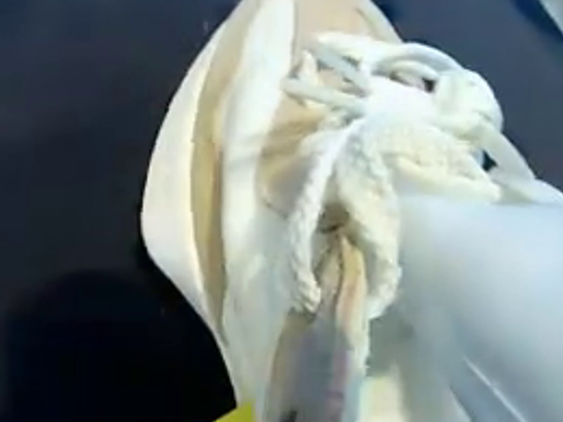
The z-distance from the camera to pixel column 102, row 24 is 0.220m.
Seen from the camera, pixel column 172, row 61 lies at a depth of 0.224m.
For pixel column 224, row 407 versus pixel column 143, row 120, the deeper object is pixel column 143, row 120.
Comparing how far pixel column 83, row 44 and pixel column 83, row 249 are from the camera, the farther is pixel column 83, row 44.
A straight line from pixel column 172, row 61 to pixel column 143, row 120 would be 0.040m long.
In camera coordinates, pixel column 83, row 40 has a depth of 0.212m.
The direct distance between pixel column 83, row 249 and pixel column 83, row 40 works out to 0.114m.
